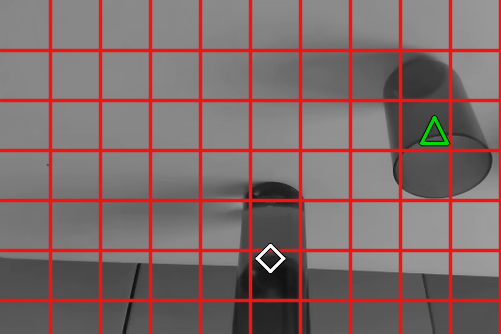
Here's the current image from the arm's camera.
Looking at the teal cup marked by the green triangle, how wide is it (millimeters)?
63 mm
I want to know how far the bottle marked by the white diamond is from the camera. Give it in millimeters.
512 mm
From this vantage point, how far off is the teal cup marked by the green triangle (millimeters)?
394 mm
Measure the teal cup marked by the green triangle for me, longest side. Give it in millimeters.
111 mm
